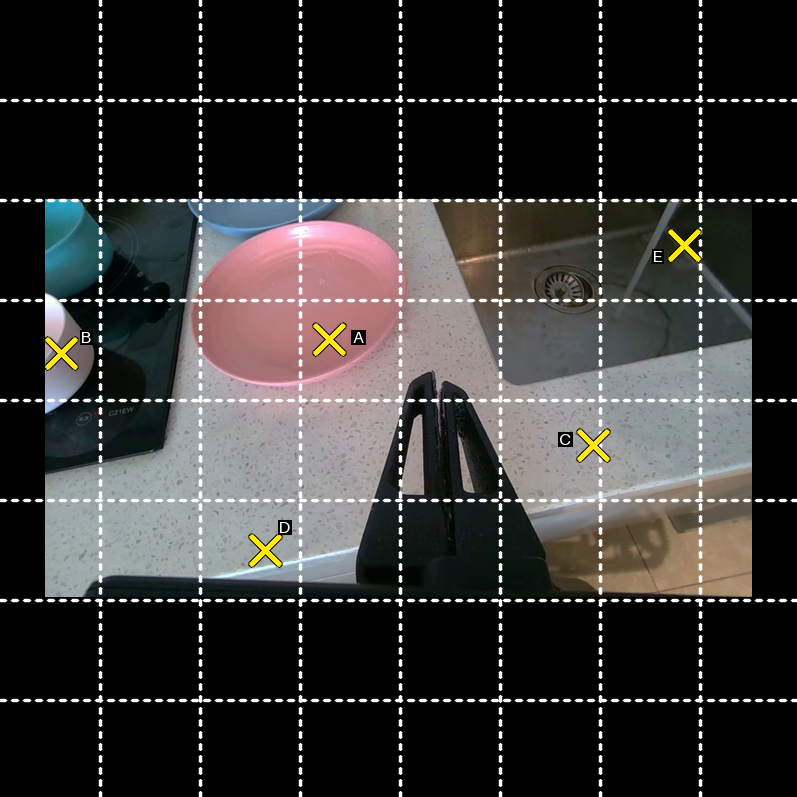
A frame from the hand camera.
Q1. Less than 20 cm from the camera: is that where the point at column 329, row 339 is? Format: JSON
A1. {"estimate": false}

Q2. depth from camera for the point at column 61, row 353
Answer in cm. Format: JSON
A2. {"estimate_cm": 31}

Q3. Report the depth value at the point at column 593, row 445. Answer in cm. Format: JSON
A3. {"estimate_cm": 27}

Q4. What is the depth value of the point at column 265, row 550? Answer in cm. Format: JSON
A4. {"estimate_cm": 25}

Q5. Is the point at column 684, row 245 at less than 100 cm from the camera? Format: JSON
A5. {"estimate": true}

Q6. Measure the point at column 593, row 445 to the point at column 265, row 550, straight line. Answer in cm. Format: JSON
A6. {"estimate_cm": 25}

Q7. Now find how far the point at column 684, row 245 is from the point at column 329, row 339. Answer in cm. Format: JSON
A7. {"estimate_cm": 69}

